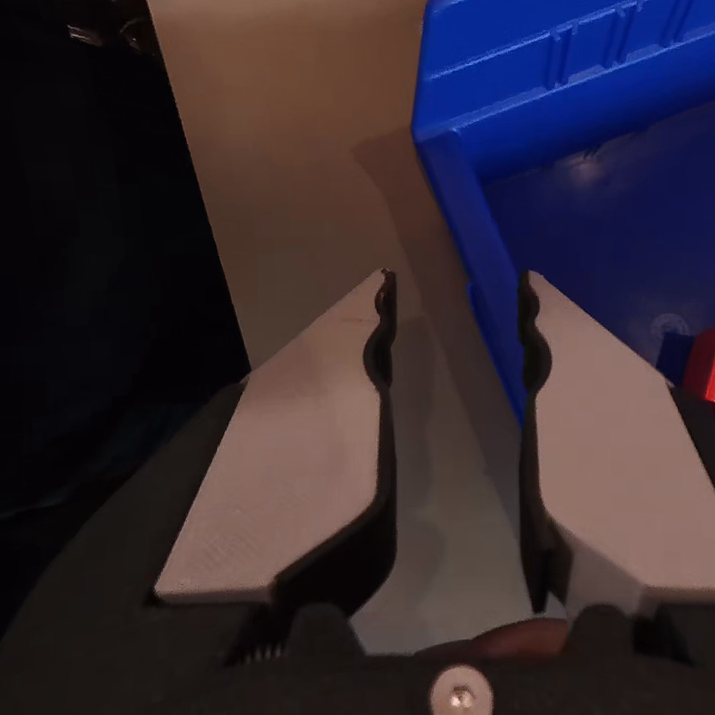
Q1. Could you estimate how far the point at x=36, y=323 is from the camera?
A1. 32.3 cm

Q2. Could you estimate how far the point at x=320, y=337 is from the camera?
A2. 10.9 cm

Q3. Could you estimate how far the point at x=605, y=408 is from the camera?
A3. 8.3 cm

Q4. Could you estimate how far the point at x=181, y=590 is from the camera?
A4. 6.9 cm

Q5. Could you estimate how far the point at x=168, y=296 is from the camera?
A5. 38.2 cm

